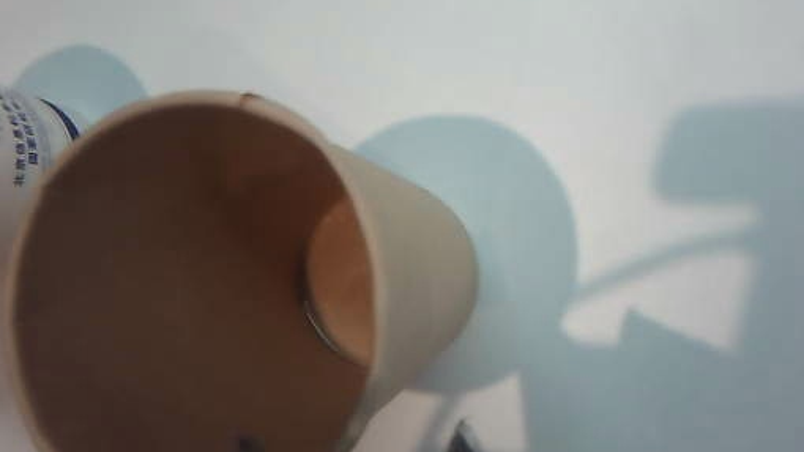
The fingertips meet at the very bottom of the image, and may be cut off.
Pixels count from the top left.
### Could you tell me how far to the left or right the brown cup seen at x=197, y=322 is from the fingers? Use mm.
Left 45 millimeters

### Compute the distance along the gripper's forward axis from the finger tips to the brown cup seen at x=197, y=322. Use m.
Approx. 0.06 meters

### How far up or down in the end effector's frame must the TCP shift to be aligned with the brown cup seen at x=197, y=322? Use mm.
Down 38 millimeters

